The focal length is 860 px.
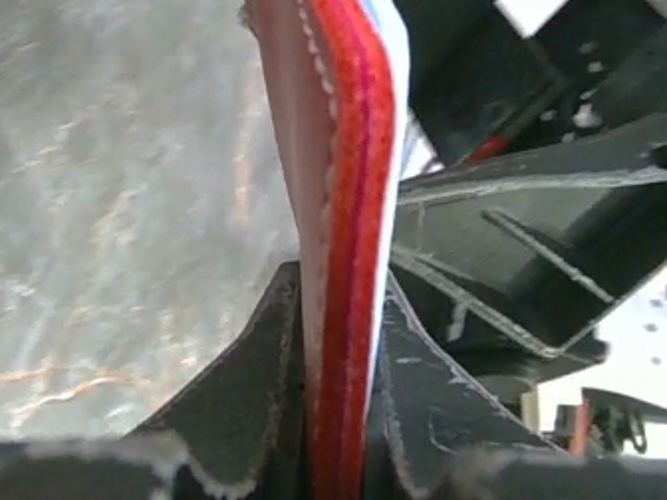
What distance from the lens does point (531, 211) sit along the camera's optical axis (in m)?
0.216

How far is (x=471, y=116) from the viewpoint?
0.940ft

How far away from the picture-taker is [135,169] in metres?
0.318

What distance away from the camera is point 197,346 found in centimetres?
37.0

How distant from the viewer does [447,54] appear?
29.6 centimetres

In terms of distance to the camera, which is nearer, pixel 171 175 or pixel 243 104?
pixel 171 175

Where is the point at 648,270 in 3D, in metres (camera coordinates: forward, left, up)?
(0.227, -0.083, -0.005)

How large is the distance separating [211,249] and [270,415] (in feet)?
0.978

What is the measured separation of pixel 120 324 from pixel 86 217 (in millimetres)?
45

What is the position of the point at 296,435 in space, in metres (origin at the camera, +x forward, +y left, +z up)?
(0.081, 0.003, -0.017)

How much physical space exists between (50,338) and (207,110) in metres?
0.131

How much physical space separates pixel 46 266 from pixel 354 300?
0.715 ft

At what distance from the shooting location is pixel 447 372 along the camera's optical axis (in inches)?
3.82

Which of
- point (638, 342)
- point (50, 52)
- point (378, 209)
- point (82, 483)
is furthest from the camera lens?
point (638, 342)

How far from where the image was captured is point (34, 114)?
0.261 metres

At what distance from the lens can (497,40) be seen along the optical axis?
0.288 metres

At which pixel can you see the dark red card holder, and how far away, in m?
(338,94), 0.069 m

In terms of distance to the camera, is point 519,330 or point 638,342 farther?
point 638,342
